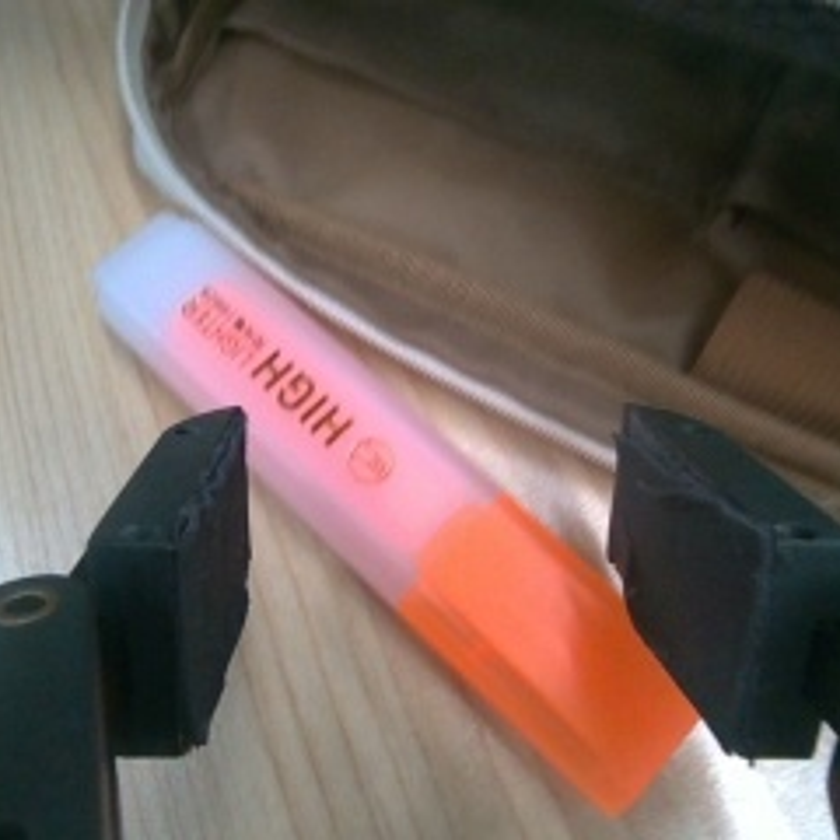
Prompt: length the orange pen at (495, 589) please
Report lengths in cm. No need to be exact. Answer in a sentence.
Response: In the real world, the longest dimension of the orange pen at (495, 589) is about 12 centimetres.

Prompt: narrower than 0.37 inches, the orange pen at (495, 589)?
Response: No

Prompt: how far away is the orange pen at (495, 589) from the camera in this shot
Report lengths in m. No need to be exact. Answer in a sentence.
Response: The distance between the lens and the orange pen at (495, 589) is 0.11 metres.

